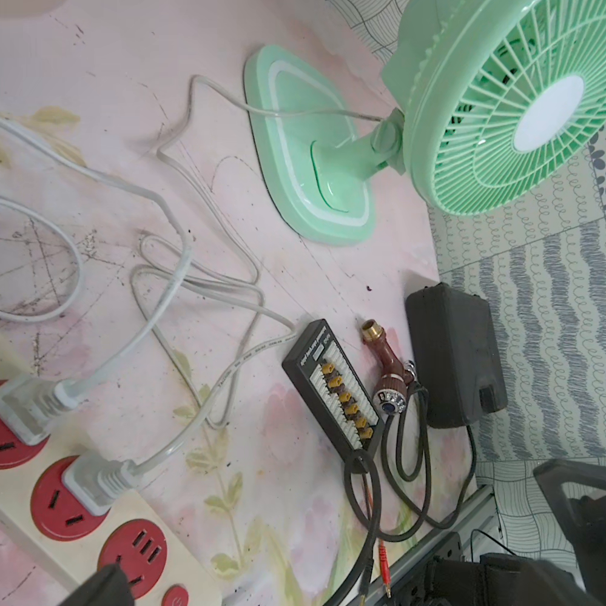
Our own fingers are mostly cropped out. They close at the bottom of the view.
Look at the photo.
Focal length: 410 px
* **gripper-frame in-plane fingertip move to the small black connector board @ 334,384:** right 0.3 inches and down 4.7 inches
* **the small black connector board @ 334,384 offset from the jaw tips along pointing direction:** 11.2 inches
